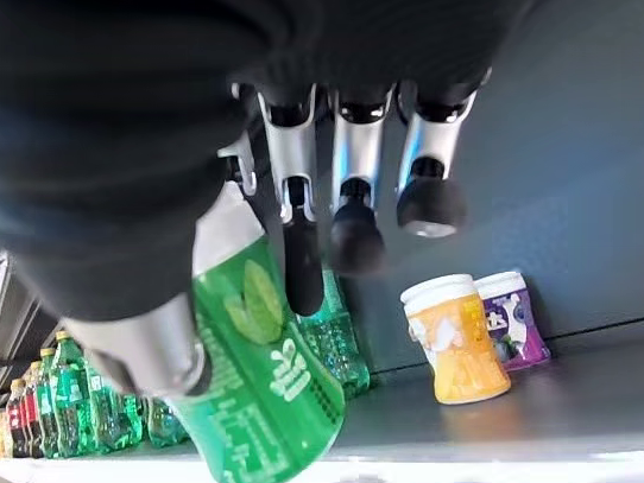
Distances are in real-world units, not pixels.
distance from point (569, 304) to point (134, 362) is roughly 341mm
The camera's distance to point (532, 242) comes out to 333mm.
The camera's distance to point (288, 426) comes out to 104mm.
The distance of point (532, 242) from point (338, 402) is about 282mm.
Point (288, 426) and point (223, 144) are 80mm apart.
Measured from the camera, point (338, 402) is 123mm away.
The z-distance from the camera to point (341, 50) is 70mm.
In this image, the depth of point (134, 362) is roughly 76mm.
